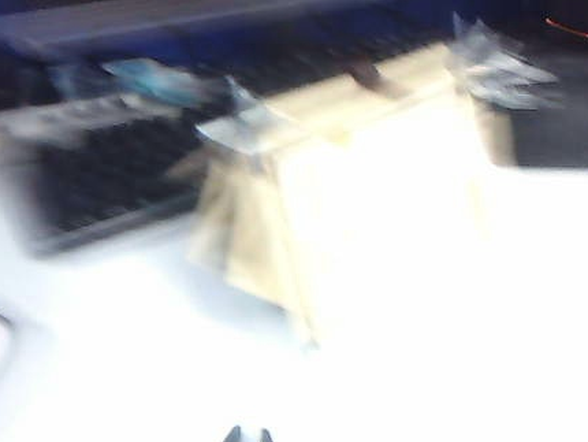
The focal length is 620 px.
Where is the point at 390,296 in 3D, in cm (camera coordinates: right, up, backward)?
(6.5, -5.0, -41.7)

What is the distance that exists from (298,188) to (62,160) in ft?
0.794

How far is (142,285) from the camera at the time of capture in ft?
1.424

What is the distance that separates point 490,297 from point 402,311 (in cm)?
6.6

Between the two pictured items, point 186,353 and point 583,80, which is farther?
point 583,80

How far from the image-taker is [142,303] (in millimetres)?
421

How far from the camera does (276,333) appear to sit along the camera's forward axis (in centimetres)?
40.4

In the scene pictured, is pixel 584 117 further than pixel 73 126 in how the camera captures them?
Yes

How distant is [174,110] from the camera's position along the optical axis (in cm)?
57.2

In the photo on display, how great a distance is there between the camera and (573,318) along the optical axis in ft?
1.397

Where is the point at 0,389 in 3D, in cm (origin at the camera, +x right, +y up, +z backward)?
(-16.6, -9.5, -36.5)

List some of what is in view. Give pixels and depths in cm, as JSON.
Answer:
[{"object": "calendar", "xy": [368, 188], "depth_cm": 37.5}]

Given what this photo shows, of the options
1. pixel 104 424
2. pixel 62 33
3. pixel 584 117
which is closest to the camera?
pixel 104 424

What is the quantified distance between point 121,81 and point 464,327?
1.293 ft

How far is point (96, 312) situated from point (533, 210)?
1.177 ft

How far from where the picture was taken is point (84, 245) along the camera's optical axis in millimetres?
456

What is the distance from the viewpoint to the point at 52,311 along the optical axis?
16.25 inches

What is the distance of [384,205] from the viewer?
386 millimetres
